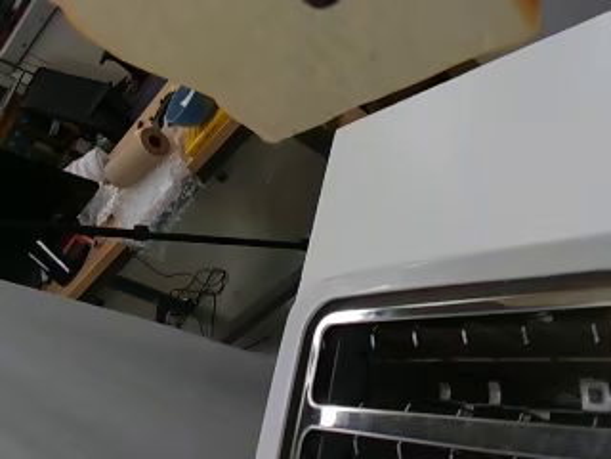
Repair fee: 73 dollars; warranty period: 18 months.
Input: Order the white toaster seen at column 447, row 381 and point column 461, row 429 by distance to the camera: which is closest? Reply in plain English.
Output: Point column 461, row 429 sits closer.
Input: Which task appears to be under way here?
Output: Putting bread into a toaster
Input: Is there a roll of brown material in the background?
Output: Yes, on the bench.
Input: Along the viewing direction, how far away is point column 62, row 111? Measure in cm. Reply in plain English.
Output: It's 320.1 centimetres away.
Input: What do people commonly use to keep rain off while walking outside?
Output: An umbrella
Input: What's the distance from my viewpoint to point column 407, row 299? Measure in cm. Reply in plain English.
Output: 24.7 centimetres from the camera.
Input: Which is further off, point column 83, row 276 or point column 352, row 327? Reply in plain English.
Output: Looks like point column 83, row 276.
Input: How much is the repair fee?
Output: The repair fee is 73 dollars.
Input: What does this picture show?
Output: A close, tilted view of a white appliance with metal-rimmed slots, a pale slice-like item above it, and a cluttered workbench in the background.
